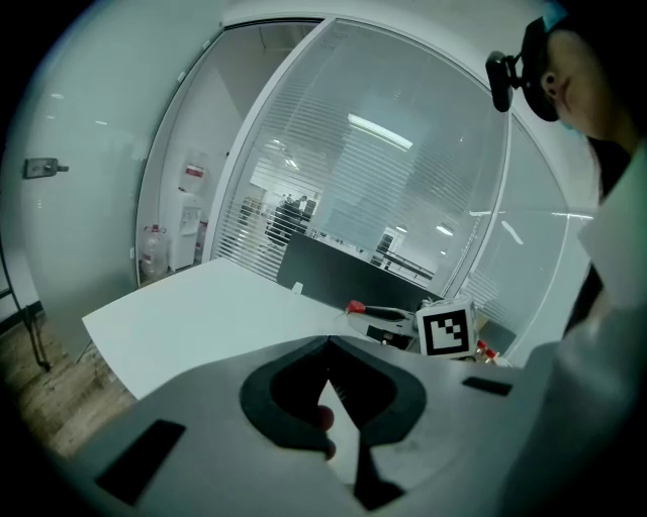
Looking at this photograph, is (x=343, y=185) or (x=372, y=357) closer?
(x=372, y=357)

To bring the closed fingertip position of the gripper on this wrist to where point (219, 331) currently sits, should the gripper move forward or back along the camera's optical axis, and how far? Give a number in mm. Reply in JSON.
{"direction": "forward", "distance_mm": 205}

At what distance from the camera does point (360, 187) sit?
0.613 metres

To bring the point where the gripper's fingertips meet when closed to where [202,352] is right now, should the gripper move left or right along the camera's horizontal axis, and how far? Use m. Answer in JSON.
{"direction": "left", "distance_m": 0.277}

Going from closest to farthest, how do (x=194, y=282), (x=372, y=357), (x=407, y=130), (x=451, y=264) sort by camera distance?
(x=372, y=357) → (x=194, y=282) → (x=407, y=130) → (x=451, y=264)

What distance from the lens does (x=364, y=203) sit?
0.629m

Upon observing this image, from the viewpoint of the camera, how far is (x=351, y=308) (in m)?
0.268

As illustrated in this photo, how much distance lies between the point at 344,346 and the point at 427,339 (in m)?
0.134

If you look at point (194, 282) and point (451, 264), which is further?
point (451, 264)

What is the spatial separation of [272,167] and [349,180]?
0.346 metres

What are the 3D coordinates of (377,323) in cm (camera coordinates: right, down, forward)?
(7.7, 9.9, 21.6)

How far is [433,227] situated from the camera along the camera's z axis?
62.6cm

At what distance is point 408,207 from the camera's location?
0.617 meters

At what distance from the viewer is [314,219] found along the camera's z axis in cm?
65.7

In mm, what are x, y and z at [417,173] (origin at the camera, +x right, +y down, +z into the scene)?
(402, -385, 572)

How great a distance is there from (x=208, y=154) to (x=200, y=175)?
0.399m

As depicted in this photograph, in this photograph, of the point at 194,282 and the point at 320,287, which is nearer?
the point at 194,282

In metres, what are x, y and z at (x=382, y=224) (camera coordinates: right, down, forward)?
(0.246, -0.152, 0.647)

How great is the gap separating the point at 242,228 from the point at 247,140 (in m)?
0.409

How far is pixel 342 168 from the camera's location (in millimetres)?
595

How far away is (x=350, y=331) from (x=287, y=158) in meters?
0.771

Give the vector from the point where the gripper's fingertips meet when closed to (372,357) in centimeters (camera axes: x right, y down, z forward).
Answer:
(1.6, -0.1, -3.9)

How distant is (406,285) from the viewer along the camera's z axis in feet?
2.041

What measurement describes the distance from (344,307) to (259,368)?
0.634 metres

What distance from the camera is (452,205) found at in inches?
23.08

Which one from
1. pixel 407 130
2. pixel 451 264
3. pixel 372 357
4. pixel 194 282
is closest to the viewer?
pixel 372 357

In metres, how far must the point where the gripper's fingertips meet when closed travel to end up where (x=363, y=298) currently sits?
0.567
